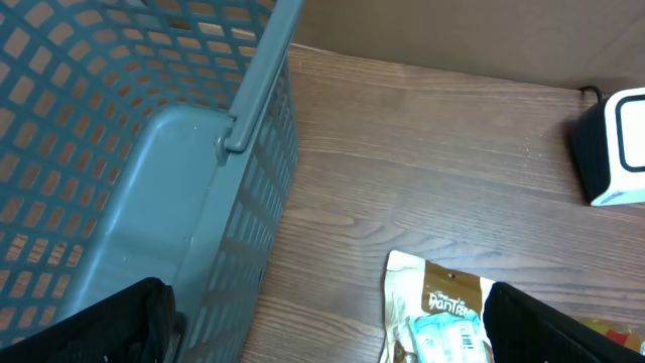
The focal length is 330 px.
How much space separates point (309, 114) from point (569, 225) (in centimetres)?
37.5

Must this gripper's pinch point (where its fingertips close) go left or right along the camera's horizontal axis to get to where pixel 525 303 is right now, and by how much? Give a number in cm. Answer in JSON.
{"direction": "right", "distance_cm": 5.0}

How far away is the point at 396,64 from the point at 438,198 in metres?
0.221

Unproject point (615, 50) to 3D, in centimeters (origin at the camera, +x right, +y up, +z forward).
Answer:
(35.6, 16.1, 39.6)

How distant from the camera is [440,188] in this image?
43.8 cm

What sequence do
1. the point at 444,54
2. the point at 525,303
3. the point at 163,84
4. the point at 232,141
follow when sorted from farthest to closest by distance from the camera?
the point at 444,54 → the point at 163,84 → the point at 232,141 → the point at 525,303

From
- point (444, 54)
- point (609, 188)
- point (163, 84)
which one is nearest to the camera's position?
point (609, 188)

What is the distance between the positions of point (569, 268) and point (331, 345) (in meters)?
0.304

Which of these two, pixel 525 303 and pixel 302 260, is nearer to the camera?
pixel 525 303

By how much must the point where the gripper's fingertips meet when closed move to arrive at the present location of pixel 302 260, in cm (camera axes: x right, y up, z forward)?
(-2.6, -6.7, 32.8)

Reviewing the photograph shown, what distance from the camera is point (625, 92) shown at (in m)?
0.360

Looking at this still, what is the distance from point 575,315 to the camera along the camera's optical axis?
1.236 feet

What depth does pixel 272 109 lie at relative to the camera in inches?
9.92

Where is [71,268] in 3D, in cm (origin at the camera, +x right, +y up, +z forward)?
(-30.4, -10.4, 38.9)

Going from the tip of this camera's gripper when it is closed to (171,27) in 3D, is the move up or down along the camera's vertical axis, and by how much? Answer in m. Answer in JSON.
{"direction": "up", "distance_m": 0.186}

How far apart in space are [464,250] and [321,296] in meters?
0.188

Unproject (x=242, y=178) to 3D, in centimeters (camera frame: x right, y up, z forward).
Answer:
(-4.2, 0.2, 16.8)

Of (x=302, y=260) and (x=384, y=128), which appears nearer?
(x=302, y=260)

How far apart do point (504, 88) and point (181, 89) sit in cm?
45.8

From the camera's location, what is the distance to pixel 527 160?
440mm

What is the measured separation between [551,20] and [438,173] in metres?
0.220

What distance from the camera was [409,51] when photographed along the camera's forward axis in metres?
0.484

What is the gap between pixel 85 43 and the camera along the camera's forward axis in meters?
0.331

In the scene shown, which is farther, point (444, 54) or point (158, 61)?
point (444, 54)

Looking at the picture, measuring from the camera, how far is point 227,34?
0.299 meters

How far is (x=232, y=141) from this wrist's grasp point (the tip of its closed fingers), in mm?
102

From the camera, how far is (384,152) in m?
0.461
